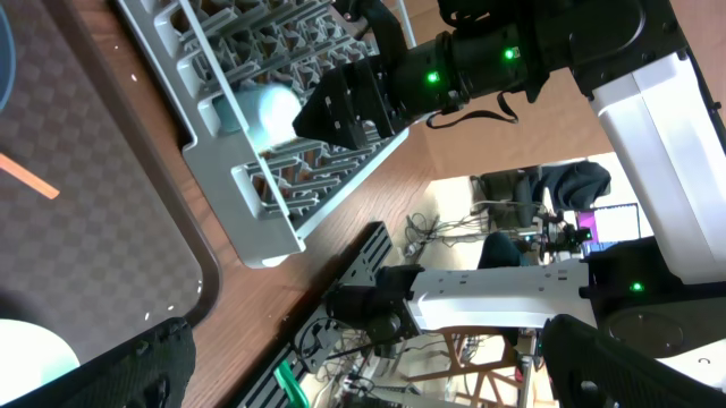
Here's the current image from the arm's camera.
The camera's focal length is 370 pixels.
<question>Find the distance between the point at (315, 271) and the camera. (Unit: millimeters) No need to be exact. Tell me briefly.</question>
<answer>Approximately 561 millimeters.</answer>
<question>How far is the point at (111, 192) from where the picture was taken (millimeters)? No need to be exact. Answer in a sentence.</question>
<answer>I'd say 334 millimeters.</answer>
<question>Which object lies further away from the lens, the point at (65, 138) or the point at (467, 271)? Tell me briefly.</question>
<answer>Probably the point at (467, 271).</answer>
